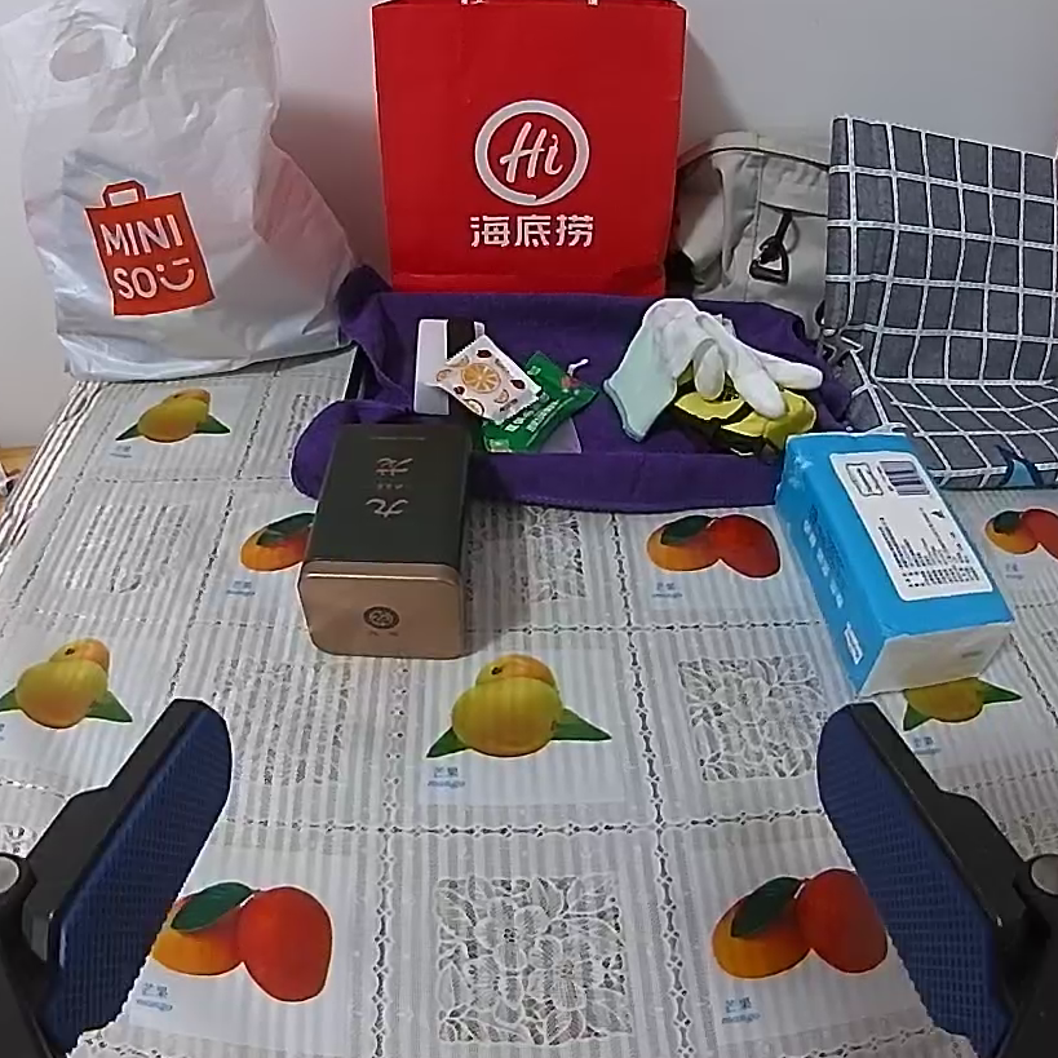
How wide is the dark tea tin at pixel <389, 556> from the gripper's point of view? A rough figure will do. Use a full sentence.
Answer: To grasp the dark tea tin at pixel <389, 556>, the gripper must open about 8 centimeters.
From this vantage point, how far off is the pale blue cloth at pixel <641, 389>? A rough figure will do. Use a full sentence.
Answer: The depth of the pale blue cloth at pixel <641, 389> is 54 centimeters.
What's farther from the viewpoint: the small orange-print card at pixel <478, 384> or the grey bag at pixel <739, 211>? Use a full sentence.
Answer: Comparing the small orange-print card at pixel <478, 384> with the grey bag at pixel <739, 211>, the object at greater depth is the grey bag.
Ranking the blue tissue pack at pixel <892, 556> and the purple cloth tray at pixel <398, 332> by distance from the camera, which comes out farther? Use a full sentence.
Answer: Of the blue tissue pack at pixel <892, 556> and the purple cloth tray at pixel <398, 332>, the one farther from the camera is the purple cloth tray.
